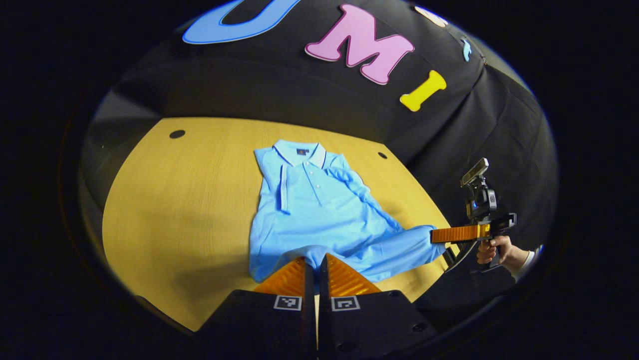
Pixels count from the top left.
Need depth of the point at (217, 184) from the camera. Approximately 11.0 inches.
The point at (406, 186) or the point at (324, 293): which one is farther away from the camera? The point at (406, 186) is more distant.
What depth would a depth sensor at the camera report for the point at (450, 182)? 27.8 inches.
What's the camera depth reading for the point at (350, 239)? 12.0 inches or so.
